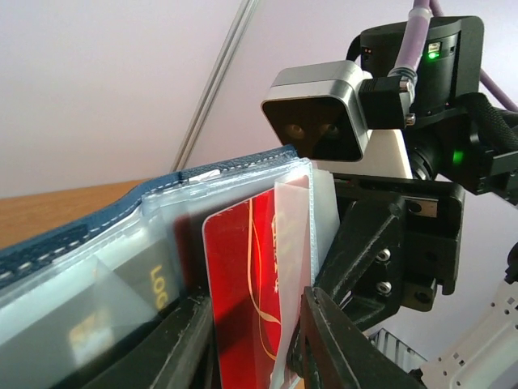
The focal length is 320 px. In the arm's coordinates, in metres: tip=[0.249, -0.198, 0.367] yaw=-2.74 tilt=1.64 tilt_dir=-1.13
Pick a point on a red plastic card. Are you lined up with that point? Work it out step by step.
Red plastic card: at (244, 284)
Going straight down, the gripper lands at: (258, 304)
Gap right in the image ≈ -0.008 m
Gap up in the image ≈ -0.002 m
Image right, in the arm's axes = (cos(yaw), sin(yaw)) = (cos(-2.74), sin(-2.74)) = (-0.920, -0.391)
Image up, in the arm's axes = (-sin(yaw), cos(yaw)) = (0.391, -0.920)
Move = gap right * image right + gap up * image up = -0.008 * (-0.920, -0.391) + (-0.002) * (0.391, -0.920) = (0.007, 0.005) m
Goal = tip + move = (0.249, -0.198) + (0.007, 0.005) = (0.256, -0.193) m
Distance to move = sqrt(0.007^2 + 0.005^2) = 0.009 m
Lined up (within 0.02 m)? 0.009 < 0.02, so yes
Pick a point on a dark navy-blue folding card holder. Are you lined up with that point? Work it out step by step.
Dark navy-blue folding card holder: at (82, 237)
Going straight down, the gripper lands at: (258, 304)
Gap right in the image ≈ -0.046 m
Gap up in the image ≈ -0.024 m, ignoring height (the point only appears above the landing spot because of the viewpoint)
Image right, in the arm's axes = (cos(yaw), sin(yaw)) = (cos(-2.74), sin(-2.74)) = (-0.920, -0.391)
Image up, in the arm's axes = (-sin(yaw), cos(yaw)) = (0.391, -0.920)
Move = gap right * image right + gap up * image up = -0.046 * (-0.920, -0.391) + (-0.024) * (0.391, -0.920) = (0.033, 0.040) m
Goal = tip + move = (0.249, -0.198) + (0.033, 0.040) = (0.282, -0.158) m
Distance to move = sqrt(0.033^2 + 0.040^2) = 0.052 m
Lined up (within 0.02 m)? 0.052 >= 0.02, so no
